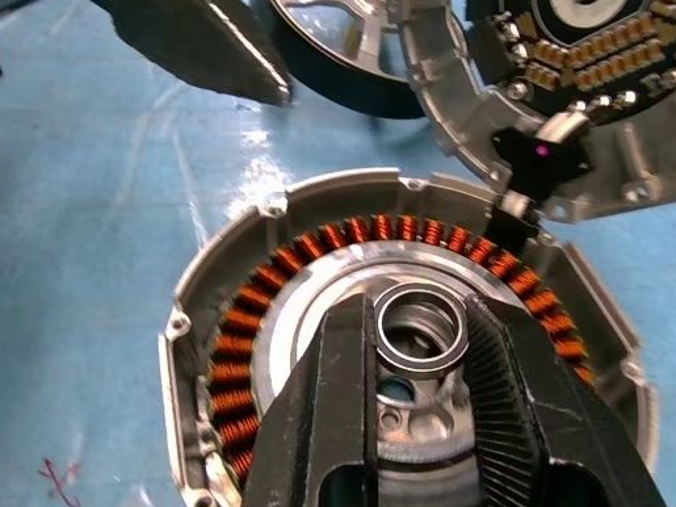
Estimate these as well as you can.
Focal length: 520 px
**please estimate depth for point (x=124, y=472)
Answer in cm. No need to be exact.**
11cm

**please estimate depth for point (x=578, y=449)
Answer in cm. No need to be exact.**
6cm

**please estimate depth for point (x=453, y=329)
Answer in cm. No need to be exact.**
10cm

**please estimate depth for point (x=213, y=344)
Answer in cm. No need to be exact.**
11cm

